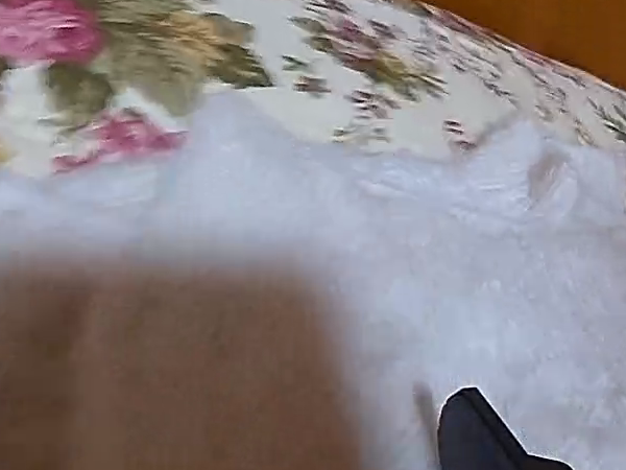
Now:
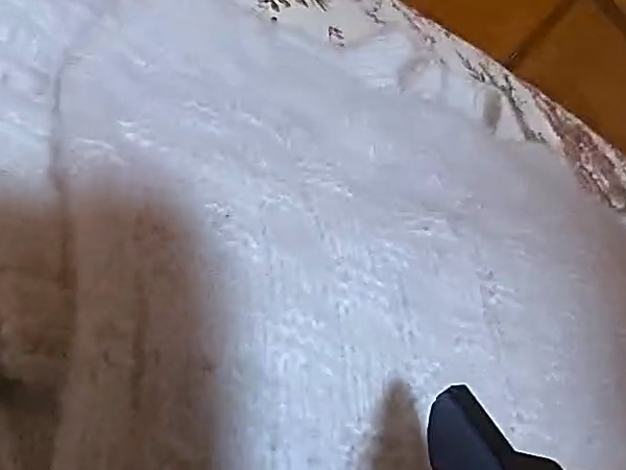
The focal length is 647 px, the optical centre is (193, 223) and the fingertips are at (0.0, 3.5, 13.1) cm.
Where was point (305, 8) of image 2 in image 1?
[414, 105]
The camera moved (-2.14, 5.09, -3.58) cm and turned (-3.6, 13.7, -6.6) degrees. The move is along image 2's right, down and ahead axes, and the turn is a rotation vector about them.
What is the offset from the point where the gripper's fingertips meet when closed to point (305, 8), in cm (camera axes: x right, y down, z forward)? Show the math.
Same point in image 1: (414, 105)
Lens distortion: too large to triangulate
Estimated depth ≈ 33.7 cm
Right of the camera ≈ 6.1 cm
Down from the camera ≈ -11.7 cm
Offset = (right, down, depth) - fingertips = (6.1, -11.7, 33.7) - (0.0, 3.5, 13.1) = (6.1, -15.2, 20.6) cm
Would the fingertips close on that exact spot? no
